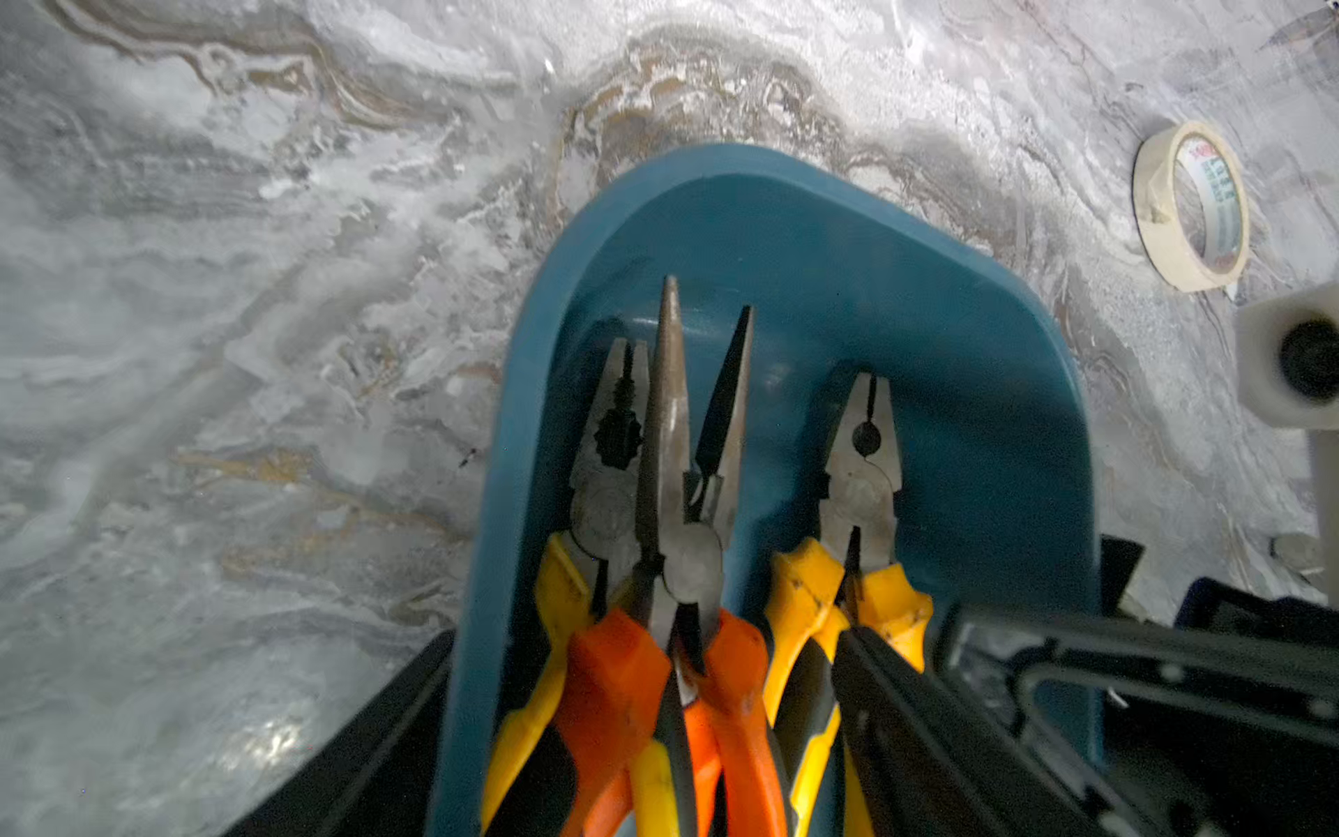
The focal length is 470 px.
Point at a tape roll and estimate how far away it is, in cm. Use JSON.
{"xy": [1192, 146], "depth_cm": 29.1}
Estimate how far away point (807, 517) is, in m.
0.159
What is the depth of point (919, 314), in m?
0.139
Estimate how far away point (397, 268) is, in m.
0.128
